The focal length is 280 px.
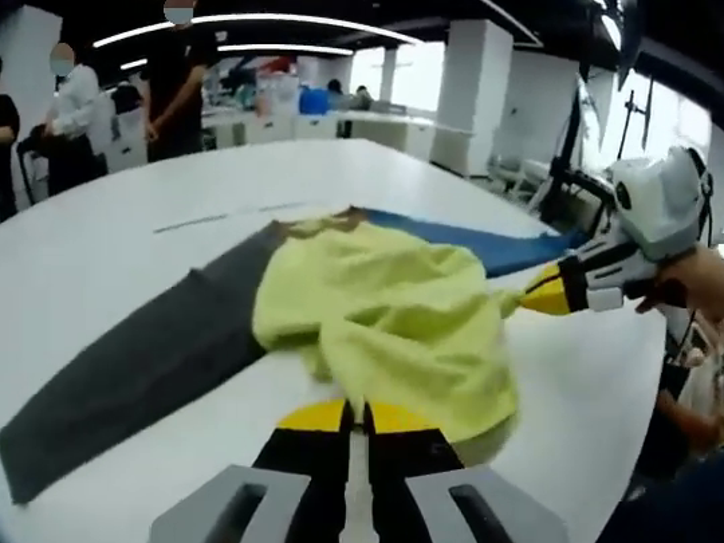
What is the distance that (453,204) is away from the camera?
1.804 ft

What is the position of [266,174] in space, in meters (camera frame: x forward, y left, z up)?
(0.592, 0.215, 0.219)

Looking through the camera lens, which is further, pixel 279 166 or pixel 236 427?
pixel 279 166

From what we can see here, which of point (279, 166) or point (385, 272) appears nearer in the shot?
point (385, 272)

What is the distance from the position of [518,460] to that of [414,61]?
5.83 metres

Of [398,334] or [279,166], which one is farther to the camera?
[279,166]

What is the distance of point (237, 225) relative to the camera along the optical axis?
1.255ft

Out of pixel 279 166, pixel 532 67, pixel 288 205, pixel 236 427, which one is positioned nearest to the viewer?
pixel 236 427

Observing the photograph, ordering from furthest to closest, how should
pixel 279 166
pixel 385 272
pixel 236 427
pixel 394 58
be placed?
pixel 394 58 > pixel 279 166 > pixel 385 272 > pixel 236 427

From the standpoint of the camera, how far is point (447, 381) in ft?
0.50

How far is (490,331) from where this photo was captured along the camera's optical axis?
7.47 inches

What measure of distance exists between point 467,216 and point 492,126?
13.573 ft

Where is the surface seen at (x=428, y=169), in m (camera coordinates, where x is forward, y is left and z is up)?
(0.771, -0.192, 0.294)

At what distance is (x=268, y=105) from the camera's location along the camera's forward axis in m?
2.01

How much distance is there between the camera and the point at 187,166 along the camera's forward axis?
66.4cm

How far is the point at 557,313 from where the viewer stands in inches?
7.68

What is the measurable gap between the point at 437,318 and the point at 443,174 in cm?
64.9

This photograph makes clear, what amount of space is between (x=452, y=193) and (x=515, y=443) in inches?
21.79

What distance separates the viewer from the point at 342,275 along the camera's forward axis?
0.894ft

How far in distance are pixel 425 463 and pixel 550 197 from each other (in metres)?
0.89

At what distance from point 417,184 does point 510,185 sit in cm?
286.0

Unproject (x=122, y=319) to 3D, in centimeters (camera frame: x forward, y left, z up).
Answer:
(20.4, 23.6, -4.5)

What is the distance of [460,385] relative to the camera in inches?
5.98
